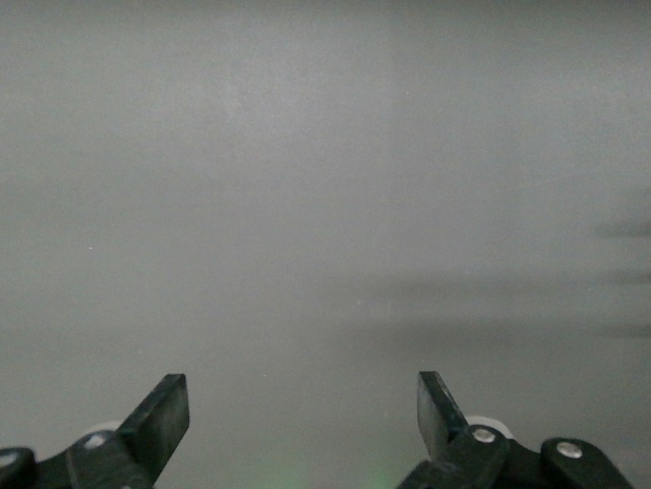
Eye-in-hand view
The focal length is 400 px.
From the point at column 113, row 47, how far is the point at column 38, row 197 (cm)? 24.0
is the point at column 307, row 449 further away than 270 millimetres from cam yes
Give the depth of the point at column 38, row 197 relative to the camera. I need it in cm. 56.8
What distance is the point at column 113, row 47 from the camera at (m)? 0.525
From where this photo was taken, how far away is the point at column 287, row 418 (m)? 0.614
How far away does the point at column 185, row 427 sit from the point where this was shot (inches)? 5.8
